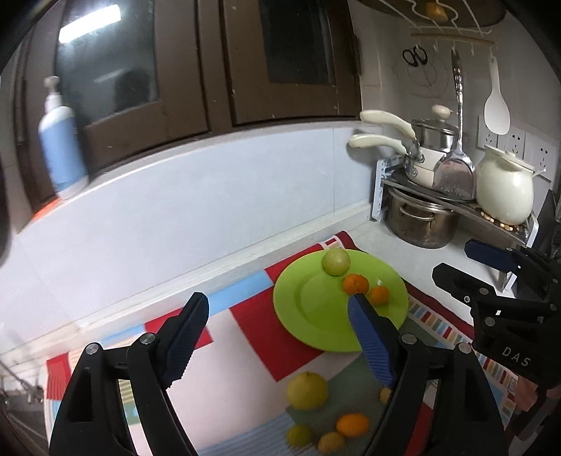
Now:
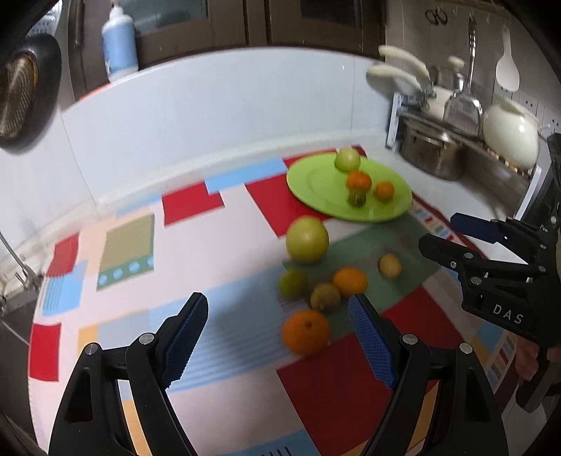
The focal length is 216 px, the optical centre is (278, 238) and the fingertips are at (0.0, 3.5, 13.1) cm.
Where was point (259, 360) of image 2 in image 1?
out of view
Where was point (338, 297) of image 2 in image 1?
[343, 444]
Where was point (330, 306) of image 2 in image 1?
[336, 453]
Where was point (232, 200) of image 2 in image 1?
[220, 331]
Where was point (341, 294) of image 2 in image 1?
[346, 440]
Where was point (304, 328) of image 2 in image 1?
out of view
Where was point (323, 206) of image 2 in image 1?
[315, 335]
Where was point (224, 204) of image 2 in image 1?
[213, 339]
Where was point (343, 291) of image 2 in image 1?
[347, 436]
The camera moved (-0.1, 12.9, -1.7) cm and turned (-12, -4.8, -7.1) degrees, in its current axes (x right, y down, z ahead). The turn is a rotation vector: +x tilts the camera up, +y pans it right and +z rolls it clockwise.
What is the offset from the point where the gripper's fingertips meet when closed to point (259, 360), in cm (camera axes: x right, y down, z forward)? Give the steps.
Same point in image 1: out of view, so can't triangulate
Estimated depth ≈ 16.9 cm
Right of the camera ≈ -1.6 cm
Down from the camera ≈ 10.9 cm
Offset = (right, down, depth) - fingertips = (-1.6, 10.9, 16.9) - (0.0, 3.5, 13.1) = (-1.6, 7.4, 3.8) cm
Between the fingers? no
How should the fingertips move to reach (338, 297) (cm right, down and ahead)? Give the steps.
Same point in image 1: (343, 444)
Lens distortion: too large to triangulate
Estimated depth ≈ 19.0 cm
Right of the camera ≈ 5.6 cm
Down from the camera ≈ 5.6 cm
Offset = (right, down, depth) - fingertips = (5.6, 5.6, 19.0) - (0.0, 3.5, 13.1) = (5.6, 2.1, 5.9) cm
Between the fingers? no
